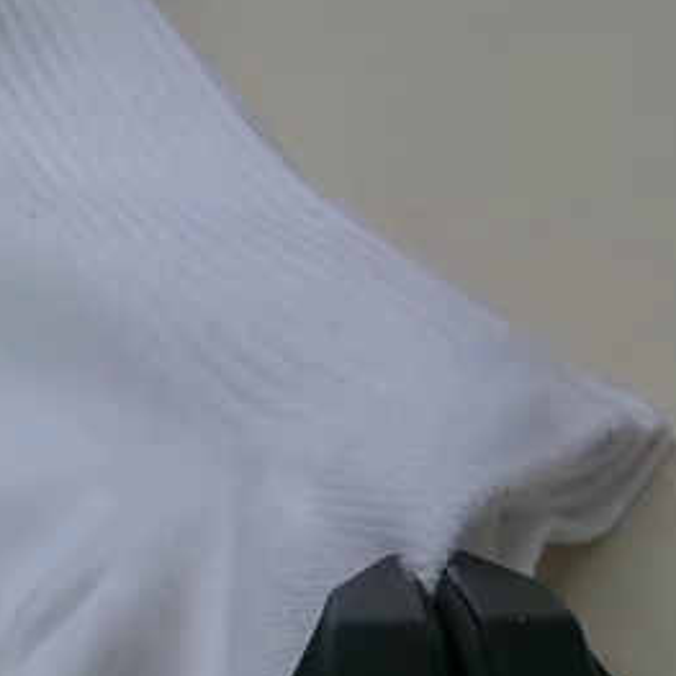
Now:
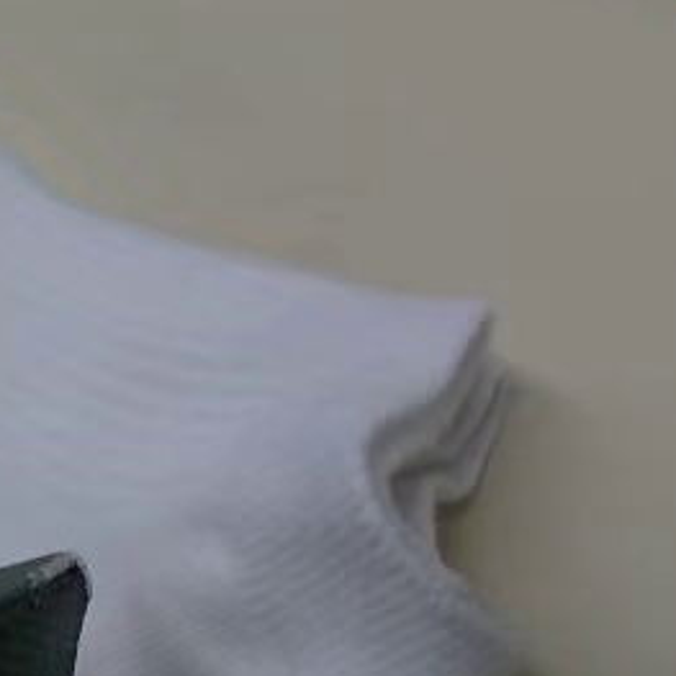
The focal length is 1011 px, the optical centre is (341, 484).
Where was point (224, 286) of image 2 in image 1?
[430, 270]
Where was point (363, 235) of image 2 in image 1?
[573, 234]
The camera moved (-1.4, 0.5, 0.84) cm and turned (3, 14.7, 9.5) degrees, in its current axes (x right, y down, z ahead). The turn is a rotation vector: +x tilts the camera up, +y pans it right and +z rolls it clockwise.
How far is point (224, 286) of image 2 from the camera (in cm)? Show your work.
Match in image 1: (430, 270)
Lens distortion: small
Without the rotation = (430, 270) rotated by (-3, -14.7, -9.5) degrees = (138, 332)
Shift in x = 138 - 224 = -86 px
Pixels from centre = 138 - 341 = -203 px
Depth = (focal length × move right - pixels from centre × move ahead) / shift = (1011 × (-1.4) - (-203) × 0.84) / (-86) = (-1415.4 - (-170.52)) / (-86) = -1244.88 / (-86) = 14.5 cm
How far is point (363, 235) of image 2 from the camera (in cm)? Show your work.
Match in image 1: (573, 234)
Lens distortion: small
Without the rotation = (573, 234) rotated by (-3, -14.7, -9.5) degrees = (271, 281)
Shift in x = 271 - 363 = -92 px
Pixels from centre = 271 - 341 = -70 px
Depth = (focal length × move right - pixels from centre × move ahead) / shift = (1011 × (-1.4) - (-70) × 0.84) / (-92) = (-1415.4 - (-58.8)) / (-92) = -1356.6 / (-92) = 14.7 cm
